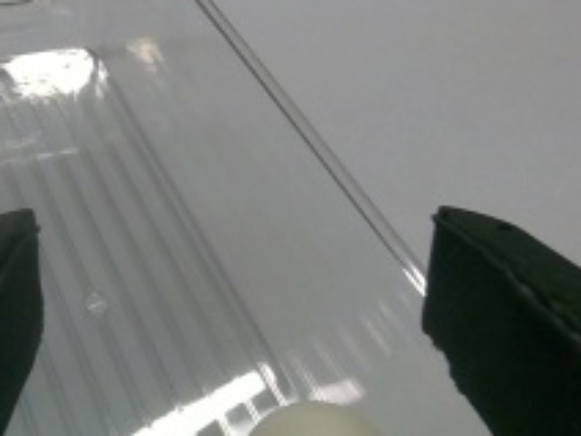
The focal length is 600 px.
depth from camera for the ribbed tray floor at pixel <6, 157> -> 20.7 centimetres
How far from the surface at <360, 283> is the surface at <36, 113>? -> 14.1 centimetres
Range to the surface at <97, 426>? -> 16.3 centimetres
